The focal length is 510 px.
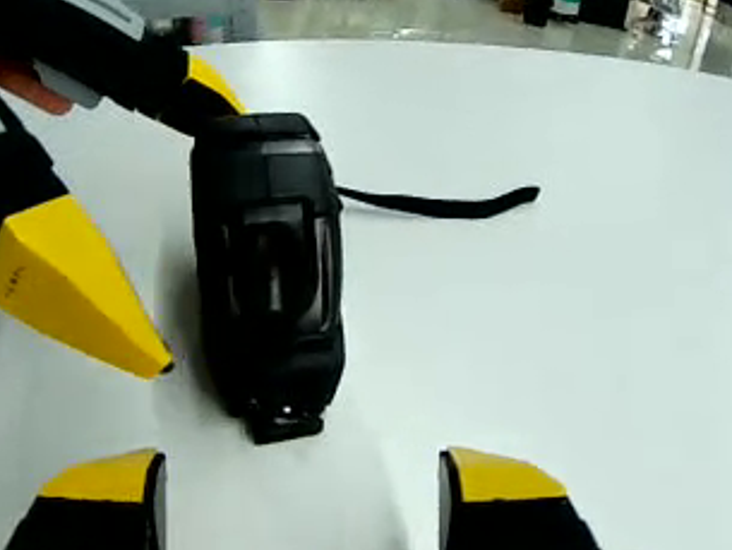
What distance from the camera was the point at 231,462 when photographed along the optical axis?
0.514 ft

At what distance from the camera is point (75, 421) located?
15.6cm

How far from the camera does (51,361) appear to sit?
0.172 m

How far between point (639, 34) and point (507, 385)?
5.339 m

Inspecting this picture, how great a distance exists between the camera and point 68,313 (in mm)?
97

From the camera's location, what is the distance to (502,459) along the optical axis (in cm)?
10.6

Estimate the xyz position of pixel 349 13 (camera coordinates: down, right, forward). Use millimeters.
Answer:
(-1921, -89, 3396)

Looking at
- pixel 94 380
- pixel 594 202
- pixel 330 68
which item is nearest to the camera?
pixel 94 380

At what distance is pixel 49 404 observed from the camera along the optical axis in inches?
6.21

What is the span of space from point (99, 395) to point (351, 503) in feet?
0.322

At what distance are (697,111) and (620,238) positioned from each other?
0.367 m

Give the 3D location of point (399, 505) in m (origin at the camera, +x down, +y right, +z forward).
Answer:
(0.075, 0.012, 0.153)

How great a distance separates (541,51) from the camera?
0.560m

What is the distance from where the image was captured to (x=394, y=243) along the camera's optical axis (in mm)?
250

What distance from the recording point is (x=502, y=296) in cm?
23.0

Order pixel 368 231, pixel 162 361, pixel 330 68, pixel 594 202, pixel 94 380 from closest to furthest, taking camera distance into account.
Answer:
pixel 162 361
pixel 94 380
pixel 368 231
pixel 594 202
pixel 330 68

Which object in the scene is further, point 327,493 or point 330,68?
point 330,68

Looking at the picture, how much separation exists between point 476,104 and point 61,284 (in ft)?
1.215

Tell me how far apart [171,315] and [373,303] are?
0.086 m

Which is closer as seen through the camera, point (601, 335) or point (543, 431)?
point (543, 431)

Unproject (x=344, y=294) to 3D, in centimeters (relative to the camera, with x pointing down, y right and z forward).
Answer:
(0.8, -0.9, 22.1)

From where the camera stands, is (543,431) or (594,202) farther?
(594,202)

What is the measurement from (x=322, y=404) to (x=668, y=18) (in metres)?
6.030
